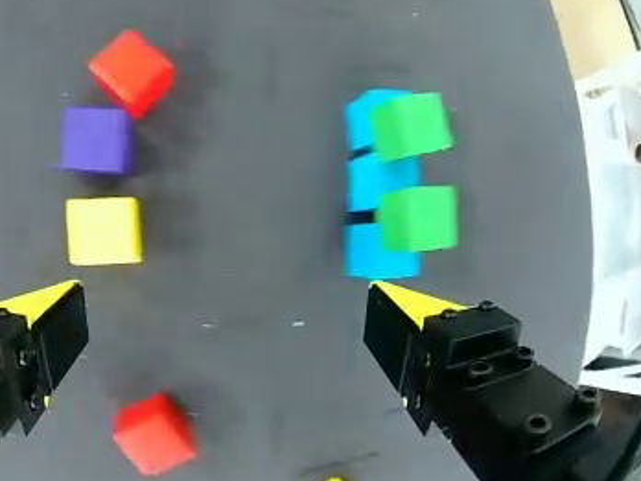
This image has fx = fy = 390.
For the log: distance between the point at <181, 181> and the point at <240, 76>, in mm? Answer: 70 millimeters
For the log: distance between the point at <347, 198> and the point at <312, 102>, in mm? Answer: 61 millimeters
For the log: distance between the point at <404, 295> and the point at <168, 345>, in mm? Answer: 140 millimeters
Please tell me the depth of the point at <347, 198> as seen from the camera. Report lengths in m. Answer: 0.23 meters
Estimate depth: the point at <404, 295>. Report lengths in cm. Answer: 11 centimeters
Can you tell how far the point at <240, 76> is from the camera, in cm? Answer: 20 centimeters
